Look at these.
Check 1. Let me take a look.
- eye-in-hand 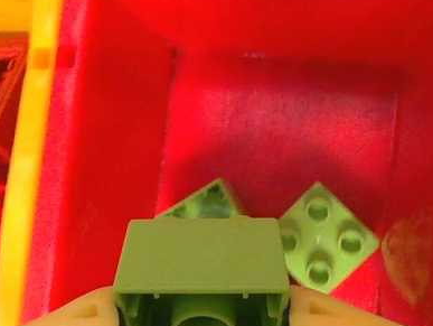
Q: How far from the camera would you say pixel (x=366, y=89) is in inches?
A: 7.2 inches.
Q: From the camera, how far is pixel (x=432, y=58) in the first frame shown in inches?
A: 5.2 inches.
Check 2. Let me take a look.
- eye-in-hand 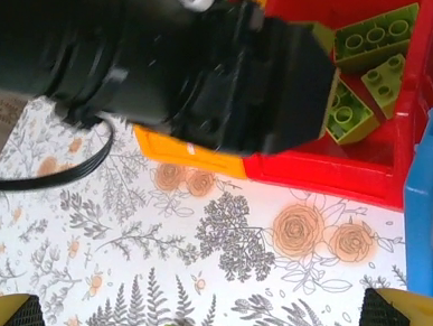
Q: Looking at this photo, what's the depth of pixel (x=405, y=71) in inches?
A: 9.5 inches.
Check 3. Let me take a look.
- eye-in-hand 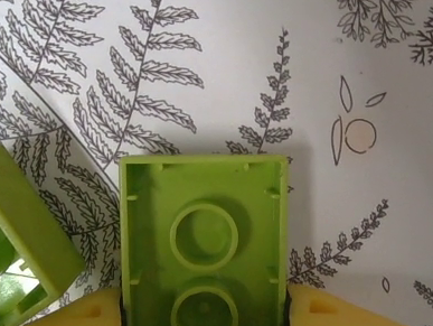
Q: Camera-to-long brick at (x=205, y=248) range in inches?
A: 3.5 inches.
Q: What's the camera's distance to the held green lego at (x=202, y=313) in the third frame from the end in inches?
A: 3.3 inches.
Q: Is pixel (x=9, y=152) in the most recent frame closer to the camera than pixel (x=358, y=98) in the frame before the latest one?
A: Yes.
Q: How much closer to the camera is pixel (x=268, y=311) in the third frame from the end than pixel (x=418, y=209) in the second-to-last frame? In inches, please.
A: 4.0 inches.
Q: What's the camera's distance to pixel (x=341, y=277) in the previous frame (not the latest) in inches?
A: 11.7 inches.
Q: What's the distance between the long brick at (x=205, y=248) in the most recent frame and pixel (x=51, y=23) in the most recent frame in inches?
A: 2.3 inches.
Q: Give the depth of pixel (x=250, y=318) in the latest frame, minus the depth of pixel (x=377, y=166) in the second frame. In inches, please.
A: -6.9 inches.
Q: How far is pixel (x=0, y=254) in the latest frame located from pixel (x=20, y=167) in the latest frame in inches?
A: 0.8 inches.
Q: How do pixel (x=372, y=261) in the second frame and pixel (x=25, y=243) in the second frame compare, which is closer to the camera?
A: Pixel (x=372, y=261) in the second frame.
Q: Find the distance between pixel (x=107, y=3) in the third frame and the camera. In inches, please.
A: 3.7 inches.
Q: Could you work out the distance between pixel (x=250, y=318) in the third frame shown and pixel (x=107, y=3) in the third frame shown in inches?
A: 2.9 inches.
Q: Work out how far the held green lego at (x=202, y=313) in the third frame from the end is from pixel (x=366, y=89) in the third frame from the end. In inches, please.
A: 5.2 inches.
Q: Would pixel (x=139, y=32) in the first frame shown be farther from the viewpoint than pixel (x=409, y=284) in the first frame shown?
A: Yes.
